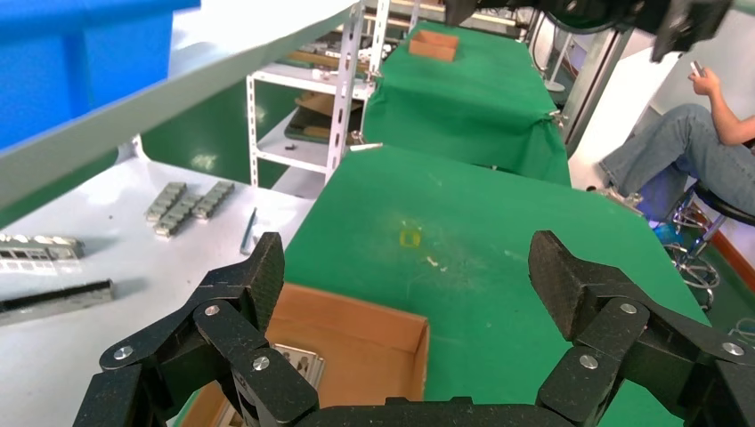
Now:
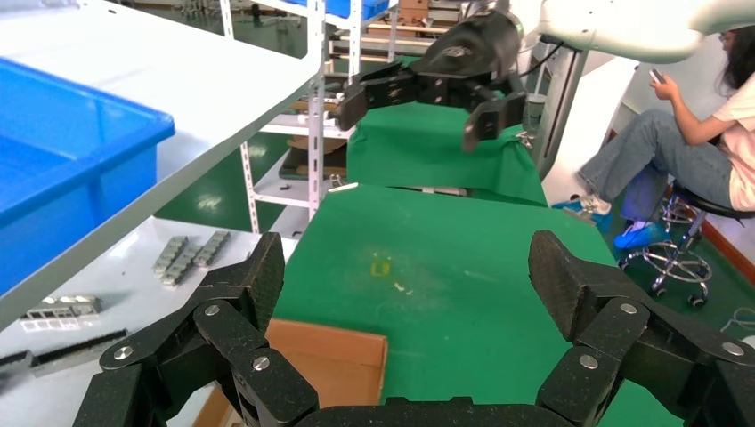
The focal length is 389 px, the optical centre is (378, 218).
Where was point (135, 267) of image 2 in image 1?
[125, 211]
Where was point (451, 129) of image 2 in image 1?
[479, 99]
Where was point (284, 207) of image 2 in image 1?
[287, 168]
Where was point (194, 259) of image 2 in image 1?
[193, 209]
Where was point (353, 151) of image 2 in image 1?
[372, 113]
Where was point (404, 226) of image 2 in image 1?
[435, 195]
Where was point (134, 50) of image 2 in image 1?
out of view
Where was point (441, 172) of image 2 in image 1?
[462, 145]
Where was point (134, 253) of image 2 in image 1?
[124, 196]
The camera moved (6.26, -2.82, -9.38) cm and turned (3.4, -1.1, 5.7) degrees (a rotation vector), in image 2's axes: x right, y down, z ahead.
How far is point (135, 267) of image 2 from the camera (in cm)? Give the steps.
Same point in image 1: (125, 211)
Lens distortion: small
With the camera's turn undone = (125, 211) rotated by (-3.4, 1.1, -5.7) degrees = (137, 259)
Parallax in y = 259 - 267 = -8 px, too small to triangulate
Depth by eye: about 81.8 cm
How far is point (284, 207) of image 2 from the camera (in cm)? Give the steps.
Same point in image 1: (287, 168)
Lens distortion: small
With the camera's turn undone = (287, 168) rotated by (-3.4, 1.1, -5.7) degrees = (292, 200)
Parallax in x = 292 - 284 = 8 px, too small to triangulate
Depth by eye: about 218.9 cm
